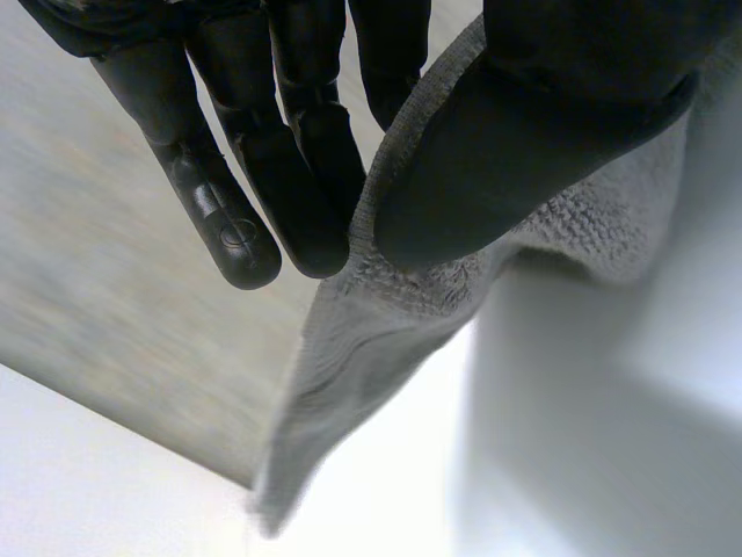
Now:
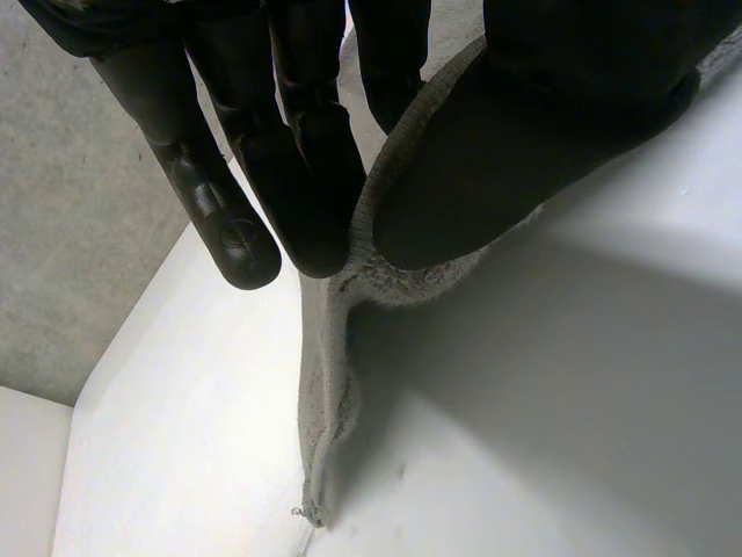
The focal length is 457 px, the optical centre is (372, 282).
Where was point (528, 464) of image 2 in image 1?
out of view
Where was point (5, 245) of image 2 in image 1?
[223, 337]
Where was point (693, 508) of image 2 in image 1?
out of view
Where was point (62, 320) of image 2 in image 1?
[259, 410]
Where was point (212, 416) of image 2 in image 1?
out of view
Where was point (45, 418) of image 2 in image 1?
[239, 509]
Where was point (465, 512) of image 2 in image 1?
out of view
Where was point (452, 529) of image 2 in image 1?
out of view
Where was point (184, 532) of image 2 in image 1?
out of view
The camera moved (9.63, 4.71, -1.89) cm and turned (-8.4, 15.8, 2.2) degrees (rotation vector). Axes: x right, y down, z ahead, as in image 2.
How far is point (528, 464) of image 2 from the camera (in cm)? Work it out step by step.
In image 1: out of view, so can't triangulate
Depth by eye: about 12.7 cm
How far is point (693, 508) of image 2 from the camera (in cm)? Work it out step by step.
In image 1: out of view, so can't triangulate
Depth by eye: about 10.0 cm
